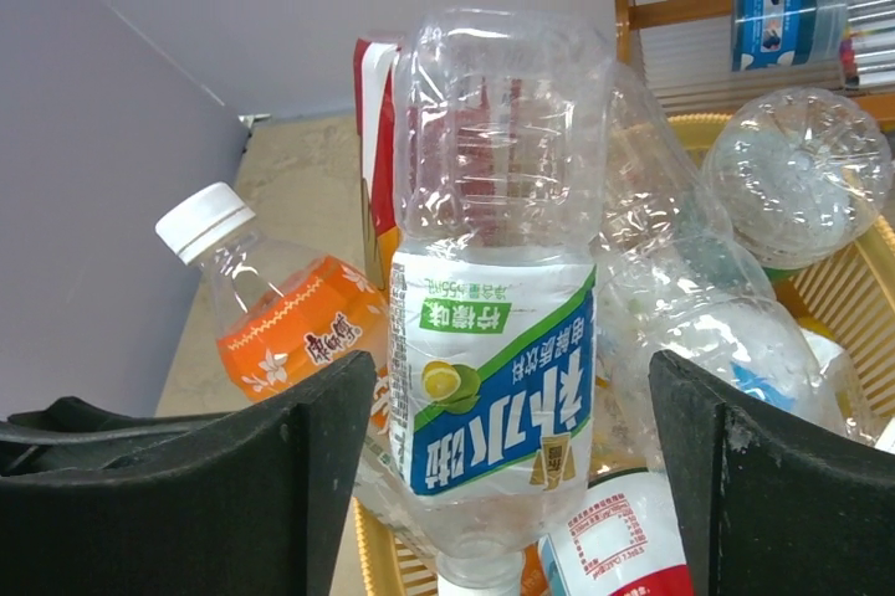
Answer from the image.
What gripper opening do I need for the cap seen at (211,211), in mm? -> 18 millimeters
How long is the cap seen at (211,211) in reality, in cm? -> 3.0 centimeters
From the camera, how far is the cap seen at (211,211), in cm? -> 19.0 centimeters
